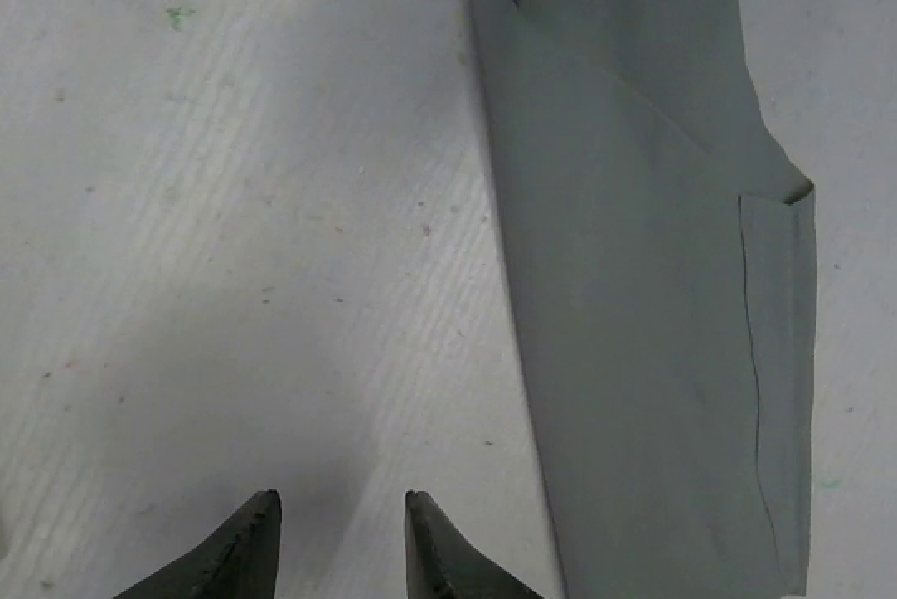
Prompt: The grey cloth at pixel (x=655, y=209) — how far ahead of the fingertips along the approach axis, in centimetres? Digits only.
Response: 8.0

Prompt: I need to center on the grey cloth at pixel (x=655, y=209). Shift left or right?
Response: right

